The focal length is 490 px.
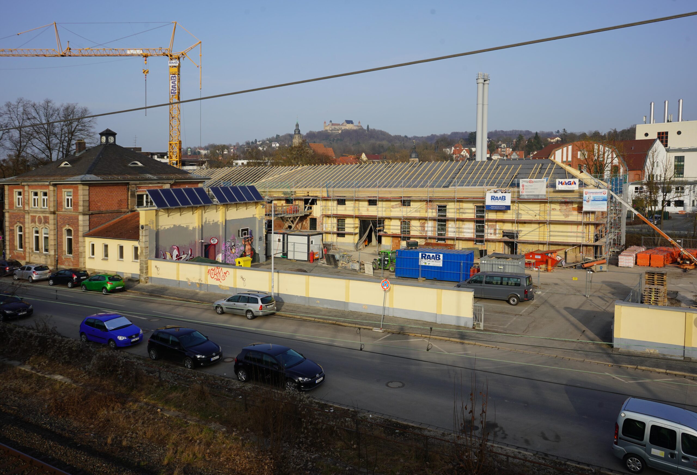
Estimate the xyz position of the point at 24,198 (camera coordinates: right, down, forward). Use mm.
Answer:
(-26937, -3250, 40688)

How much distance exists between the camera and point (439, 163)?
50969 mm

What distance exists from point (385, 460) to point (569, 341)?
42.7 ft

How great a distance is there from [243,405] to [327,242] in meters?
37.6

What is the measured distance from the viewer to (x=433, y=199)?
146 ft

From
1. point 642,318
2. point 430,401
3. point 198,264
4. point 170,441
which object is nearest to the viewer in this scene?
point 170,441

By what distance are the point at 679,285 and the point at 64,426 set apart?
1323 inches

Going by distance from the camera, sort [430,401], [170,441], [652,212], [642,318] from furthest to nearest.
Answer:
[652,212] > [642,318] > [430,401] > [170,441]

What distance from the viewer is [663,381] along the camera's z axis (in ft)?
52.2

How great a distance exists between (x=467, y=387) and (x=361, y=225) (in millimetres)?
36263

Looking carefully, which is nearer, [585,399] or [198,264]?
[585,399]

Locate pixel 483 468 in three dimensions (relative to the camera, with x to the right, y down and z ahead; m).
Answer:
(2.59, 4.44, 9.41)

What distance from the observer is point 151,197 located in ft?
104

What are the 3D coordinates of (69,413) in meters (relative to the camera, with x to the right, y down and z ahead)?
(-7.64, 4.80, 13.37)

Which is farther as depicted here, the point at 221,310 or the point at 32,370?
the point at 221,310

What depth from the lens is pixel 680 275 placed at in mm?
34500

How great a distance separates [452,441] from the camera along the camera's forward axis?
33.4ft

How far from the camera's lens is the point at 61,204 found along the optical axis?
37.8m

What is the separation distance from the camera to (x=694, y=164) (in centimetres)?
7881

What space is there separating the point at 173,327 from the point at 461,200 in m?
30.7

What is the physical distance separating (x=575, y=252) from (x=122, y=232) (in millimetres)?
34858

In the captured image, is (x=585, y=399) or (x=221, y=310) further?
(x=221, y=310)

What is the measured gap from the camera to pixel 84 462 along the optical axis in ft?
35.6
